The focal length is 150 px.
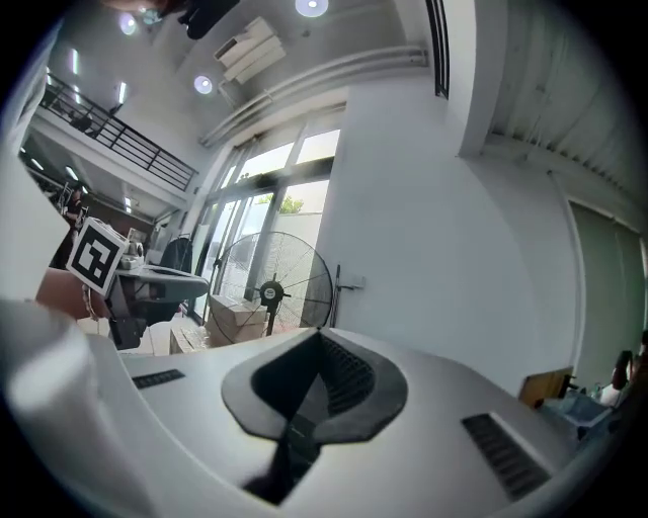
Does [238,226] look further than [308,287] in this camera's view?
Yes

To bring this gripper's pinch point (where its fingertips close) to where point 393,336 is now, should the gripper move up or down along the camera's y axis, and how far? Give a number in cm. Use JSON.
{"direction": "down", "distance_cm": 45.4}

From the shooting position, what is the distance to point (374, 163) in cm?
122.9

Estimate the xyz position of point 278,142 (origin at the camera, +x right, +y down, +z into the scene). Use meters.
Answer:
(-0.901, -2.379, 2.744)

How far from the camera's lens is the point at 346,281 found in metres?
1.048

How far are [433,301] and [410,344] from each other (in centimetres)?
29.5

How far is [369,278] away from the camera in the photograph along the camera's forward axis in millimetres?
994

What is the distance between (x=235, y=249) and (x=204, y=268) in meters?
1.038

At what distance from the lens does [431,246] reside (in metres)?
0.880

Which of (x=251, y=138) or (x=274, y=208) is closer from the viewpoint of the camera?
(x=274, y=208)

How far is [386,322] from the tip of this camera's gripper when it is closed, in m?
0.945

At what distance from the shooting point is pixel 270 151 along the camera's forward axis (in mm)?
2738

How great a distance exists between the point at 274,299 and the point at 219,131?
17.098ft

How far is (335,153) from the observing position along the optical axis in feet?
4.762

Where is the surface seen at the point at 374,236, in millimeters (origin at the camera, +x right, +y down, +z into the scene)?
(376, -132, 1059)

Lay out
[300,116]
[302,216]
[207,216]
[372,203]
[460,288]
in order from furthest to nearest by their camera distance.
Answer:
[207,216], [300,116], [302,216], [372,203], [460,288]

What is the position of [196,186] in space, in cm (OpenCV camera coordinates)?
(-346.3, -189.1, 334.6)

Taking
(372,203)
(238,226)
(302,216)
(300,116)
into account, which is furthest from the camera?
(300,116)

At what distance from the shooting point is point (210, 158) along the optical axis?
12.338ft

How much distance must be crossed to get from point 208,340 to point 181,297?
1.469 metres

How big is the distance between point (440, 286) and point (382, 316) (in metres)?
0.414

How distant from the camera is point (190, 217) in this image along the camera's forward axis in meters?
3.011

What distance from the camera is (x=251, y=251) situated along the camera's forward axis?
6.473ft

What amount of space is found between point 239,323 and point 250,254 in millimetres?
1065

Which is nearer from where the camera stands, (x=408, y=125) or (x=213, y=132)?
(x=408, y=125)

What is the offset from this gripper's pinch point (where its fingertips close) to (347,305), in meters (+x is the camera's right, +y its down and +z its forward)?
(0.184, 0.290, 0.894)

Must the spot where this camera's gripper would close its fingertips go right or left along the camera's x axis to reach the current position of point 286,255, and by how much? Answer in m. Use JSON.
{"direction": "left", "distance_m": 0.321}
